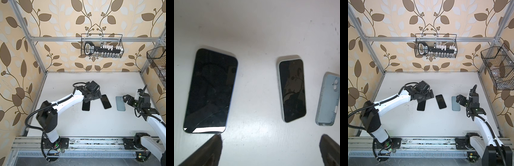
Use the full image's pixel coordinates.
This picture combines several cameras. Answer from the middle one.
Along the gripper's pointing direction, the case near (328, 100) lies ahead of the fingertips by 7.8 inches.
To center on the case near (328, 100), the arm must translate right.
